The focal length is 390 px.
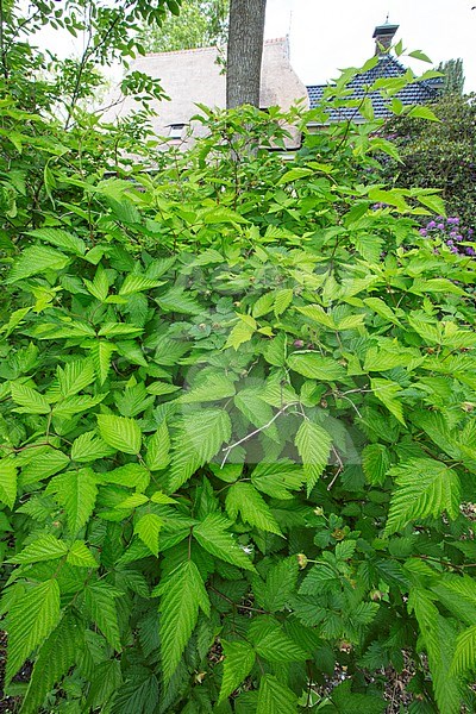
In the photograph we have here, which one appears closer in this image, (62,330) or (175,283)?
(62,330)

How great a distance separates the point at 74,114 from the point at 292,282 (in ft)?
4.78

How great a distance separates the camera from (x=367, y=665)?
83 centimetres

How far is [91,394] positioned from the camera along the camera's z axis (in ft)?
3.01

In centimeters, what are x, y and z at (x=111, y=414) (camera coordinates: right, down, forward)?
(-27, 12, 82)

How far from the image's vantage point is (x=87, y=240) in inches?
50.1

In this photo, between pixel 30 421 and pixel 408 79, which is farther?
pixel 408 79

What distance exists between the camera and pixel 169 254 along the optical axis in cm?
117

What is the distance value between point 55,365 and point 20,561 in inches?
22.2

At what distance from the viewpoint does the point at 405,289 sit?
3.56 ft

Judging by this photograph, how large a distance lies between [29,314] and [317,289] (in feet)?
2.53

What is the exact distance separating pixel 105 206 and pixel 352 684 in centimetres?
149

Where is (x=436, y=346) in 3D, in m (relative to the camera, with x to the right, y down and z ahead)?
(0.47, -0.02, 0.92)

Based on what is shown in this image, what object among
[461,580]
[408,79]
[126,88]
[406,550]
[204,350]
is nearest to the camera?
[461,580]

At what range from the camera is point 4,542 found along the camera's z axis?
1.11 m

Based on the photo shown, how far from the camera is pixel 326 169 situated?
1.21m

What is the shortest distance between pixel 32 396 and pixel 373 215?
1.06m

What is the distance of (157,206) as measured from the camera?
112 cm

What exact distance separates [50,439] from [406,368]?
0.75 meters

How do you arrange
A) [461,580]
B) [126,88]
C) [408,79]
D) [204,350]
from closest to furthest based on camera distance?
1. [461,580]
2. [204,350]
3. [408,79]
4. [126,88]

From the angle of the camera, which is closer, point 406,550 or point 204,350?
point 406,550

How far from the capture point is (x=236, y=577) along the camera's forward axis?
2.56 feet

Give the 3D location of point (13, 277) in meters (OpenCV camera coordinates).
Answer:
(-0.53, -0.19, 0.92)
